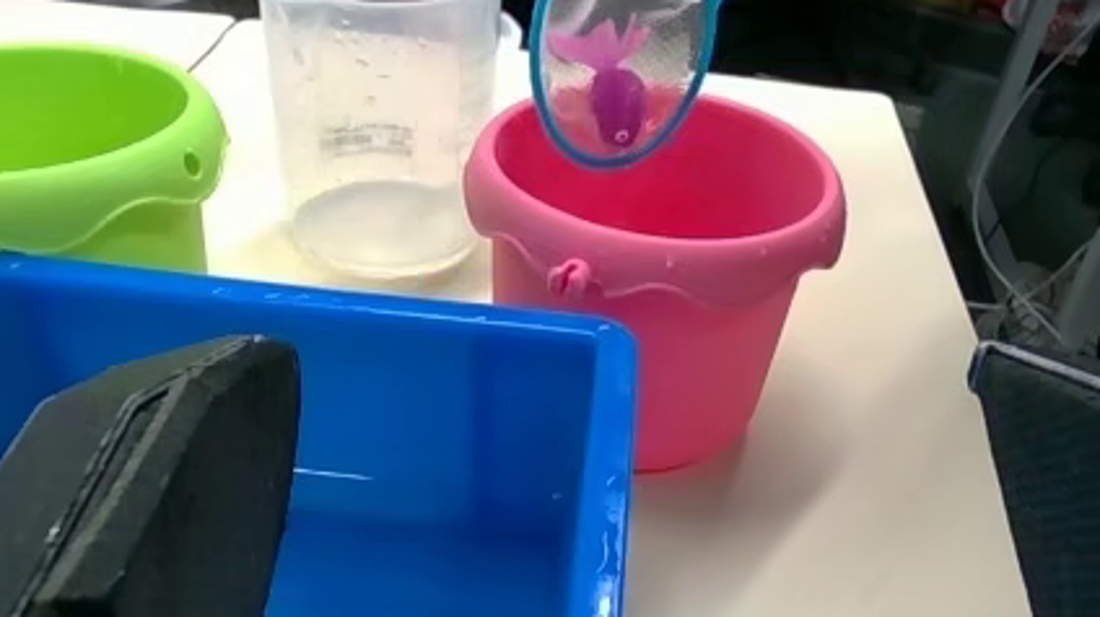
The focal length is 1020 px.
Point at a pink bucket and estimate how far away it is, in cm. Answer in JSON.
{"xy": [691, 244], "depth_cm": 26.2}
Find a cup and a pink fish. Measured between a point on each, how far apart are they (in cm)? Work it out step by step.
Cup: pixel (380, 14), depth ≈ 34.2 cm
Pink fish: pixel (603, 50), depth ≈ 28.0 cm
Difference across the image ≈ 8.2 cm
Depth difference = 34.2 - 28.0 = 6.2 cm
Total distance = sqrt(difference across the image^2 + depth difference^2) = sqrt(8.2^2 + 6.2^2) = 10.3 cm
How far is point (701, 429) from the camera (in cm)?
31.8
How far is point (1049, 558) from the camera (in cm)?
8.5
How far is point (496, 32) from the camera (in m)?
0.387
